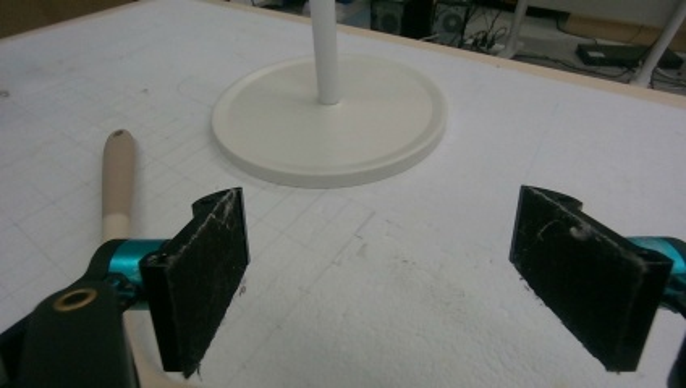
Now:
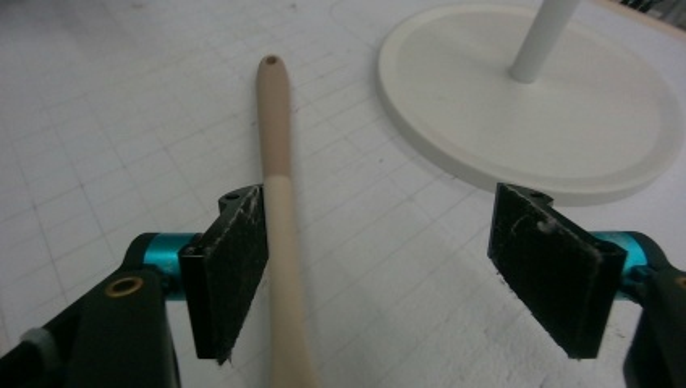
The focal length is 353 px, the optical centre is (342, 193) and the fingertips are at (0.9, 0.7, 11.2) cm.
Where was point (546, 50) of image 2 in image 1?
[332, 77]
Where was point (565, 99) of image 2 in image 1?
[362, 108]
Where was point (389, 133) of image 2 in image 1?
[224, 165]
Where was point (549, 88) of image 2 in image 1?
[349, 103]
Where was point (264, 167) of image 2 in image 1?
[103, 213]
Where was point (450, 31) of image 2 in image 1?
[273, 82]
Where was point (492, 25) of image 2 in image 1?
[306, 71]
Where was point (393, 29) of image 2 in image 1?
[226, 90]
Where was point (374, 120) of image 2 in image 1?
[211, 159]
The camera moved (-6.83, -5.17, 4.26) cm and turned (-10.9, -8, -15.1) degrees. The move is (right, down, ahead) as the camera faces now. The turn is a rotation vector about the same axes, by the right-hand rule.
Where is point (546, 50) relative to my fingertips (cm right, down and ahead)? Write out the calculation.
In image 1: (332, 77)
Lens distortion: small
Corrected for the turn = (332, 77) rotated by (10.9, 8, 15.1) degrees = (426, 4)
Disparity in x = 426 - 546 = -120 px
Pixels from centre = 426 - 342 = 84 px
Depth = (focal length * move right - pixels from centre * move ahead) / disparity = (353 * (-6.83) - 84 * 4.26) / (-120) = (-2410.99 - 357.84) / (-120) = -2768.83 / (-120) = 23.1 cm
Right of the camera ≈ 13.5 cm
Down from the camera ≈ -9.4 cm
Offset = (right, down, depth) - fingertips = (13.5, -9.4, 23.1) - (0.9, 0.7, 11.2) = (12.6, -10.1, 11.9) cm
Between the fingers? no
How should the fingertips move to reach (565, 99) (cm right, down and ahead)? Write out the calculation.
In image 1: (362, 108)
Lens distortion: small
Corrected for the turn = (362, 108) rotated by (10.9, 8, 15.1) degrees = (448, 46)
Disparity in x = 448 - 565 = -117 px
Pixels from centre = 448 - 342 = 106 px
Depth = (focal length * move right - pixels from centre * move ahead) / disparity = (353 * (-6.83) - 106 * 4.26) / (-117) = (-2410.99 - 451.56) / (-117) = -2862.55 / (-117) = 24.5 cm
Right of the camera ≈ 15.7 cm
Down from the camera ≈ -6.6 cm
Offset = (right, down, depth) - fingertips = (15.7, -6.6, 24.5) - (0.9, 0.7, 11.2) = (14.8, -7.3, 13.3) cm
Between the fingers? no
